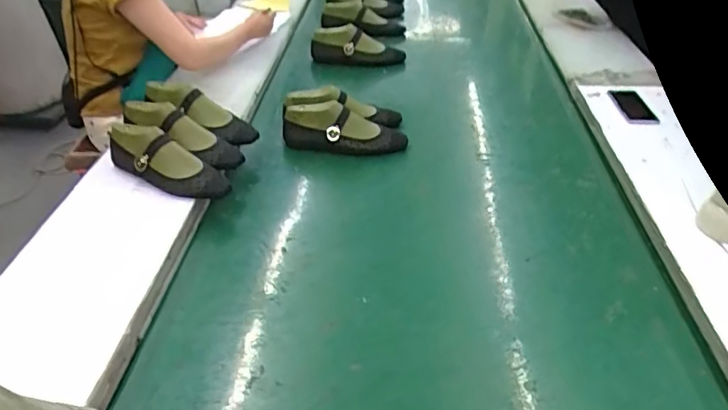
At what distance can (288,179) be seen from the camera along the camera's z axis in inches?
43.95

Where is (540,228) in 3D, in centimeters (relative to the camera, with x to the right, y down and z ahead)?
(34.5, 4.6, 102.7)

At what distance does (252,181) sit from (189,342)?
43.0 cm

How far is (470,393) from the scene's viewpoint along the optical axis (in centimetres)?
74.2

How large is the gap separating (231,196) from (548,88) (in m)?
0.931

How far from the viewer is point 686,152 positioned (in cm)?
110.8

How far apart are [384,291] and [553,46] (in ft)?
3.764

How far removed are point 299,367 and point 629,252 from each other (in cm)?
63.0

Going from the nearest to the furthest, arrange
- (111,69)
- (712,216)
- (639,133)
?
(712,216) → (639,133) → (111,69)

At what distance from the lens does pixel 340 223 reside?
1.016m

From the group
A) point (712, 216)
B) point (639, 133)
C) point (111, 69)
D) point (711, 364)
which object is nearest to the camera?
point (711, 364)

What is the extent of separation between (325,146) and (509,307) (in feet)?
1.903

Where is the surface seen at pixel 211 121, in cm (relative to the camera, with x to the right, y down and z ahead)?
(-35.1, -19.2, 121.4)

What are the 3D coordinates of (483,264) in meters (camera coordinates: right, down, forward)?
(0.218, 0.109, 0.957)

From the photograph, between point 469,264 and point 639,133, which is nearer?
point 469,264

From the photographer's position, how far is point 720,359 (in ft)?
2.432

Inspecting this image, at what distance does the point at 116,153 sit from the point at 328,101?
493mm

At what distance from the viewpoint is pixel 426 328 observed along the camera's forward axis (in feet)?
2.763

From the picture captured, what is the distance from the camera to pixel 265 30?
67.16 inches

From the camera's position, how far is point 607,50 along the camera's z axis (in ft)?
4.954

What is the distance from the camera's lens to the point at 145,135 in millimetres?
1055

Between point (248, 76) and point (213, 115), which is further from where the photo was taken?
point (248, 76)
